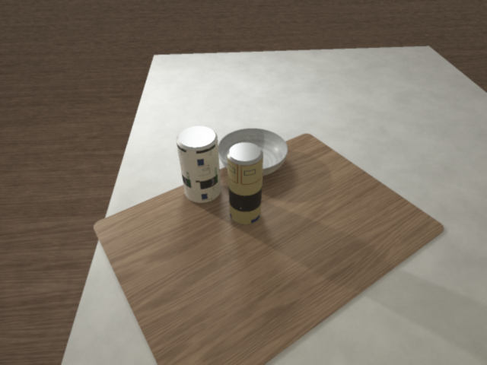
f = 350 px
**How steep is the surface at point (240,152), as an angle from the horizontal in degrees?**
0 degrees

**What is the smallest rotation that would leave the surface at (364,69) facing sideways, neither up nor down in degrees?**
90 degrees

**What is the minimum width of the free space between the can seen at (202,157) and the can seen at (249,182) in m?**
0.04 meters

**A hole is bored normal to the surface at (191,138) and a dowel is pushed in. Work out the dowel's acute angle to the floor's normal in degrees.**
0 degrees

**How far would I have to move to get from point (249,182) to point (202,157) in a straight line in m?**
0.09 meters

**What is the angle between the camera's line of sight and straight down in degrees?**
48 degrees

